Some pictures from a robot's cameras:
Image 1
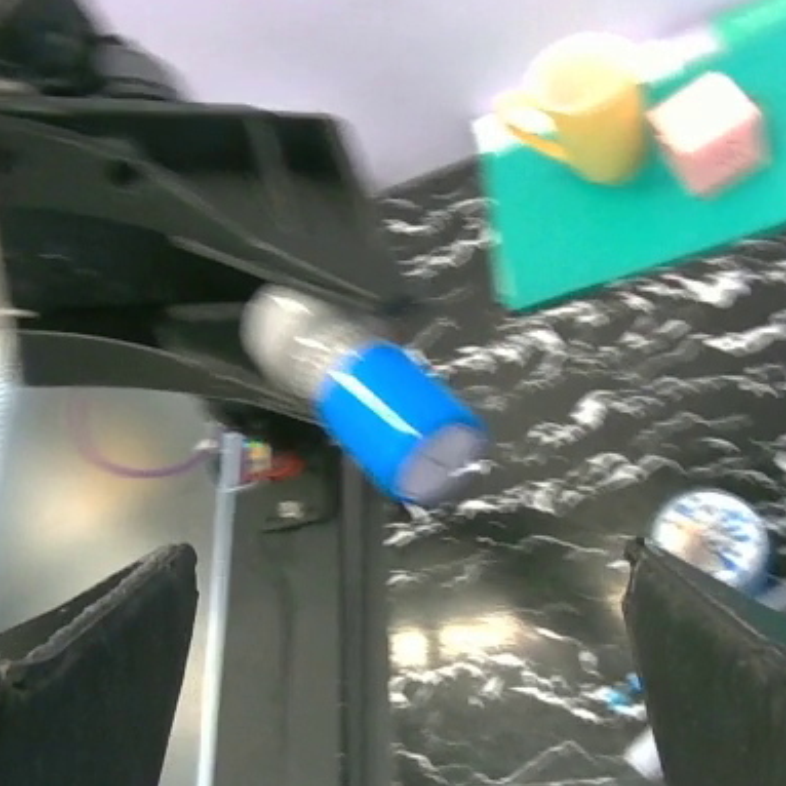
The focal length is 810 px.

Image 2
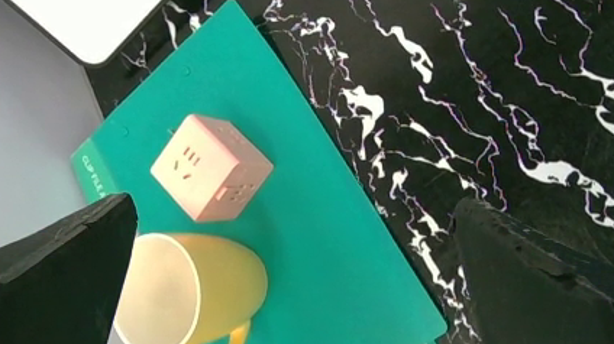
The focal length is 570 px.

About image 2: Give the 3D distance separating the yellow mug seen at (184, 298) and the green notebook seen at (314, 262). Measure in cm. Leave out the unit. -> 10.1
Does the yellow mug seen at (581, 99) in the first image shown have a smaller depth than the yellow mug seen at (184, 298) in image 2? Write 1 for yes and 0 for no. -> 0
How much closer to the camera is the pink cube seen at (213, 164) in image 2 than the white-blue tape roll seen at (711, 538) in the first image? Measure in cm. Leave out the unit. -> 6.3
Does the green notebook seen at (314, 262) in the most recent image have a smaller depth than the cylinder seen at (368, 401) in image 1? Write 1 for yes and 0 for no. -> 0
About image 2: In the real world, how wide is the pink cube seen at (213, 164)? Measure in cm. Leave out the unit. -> 8.0
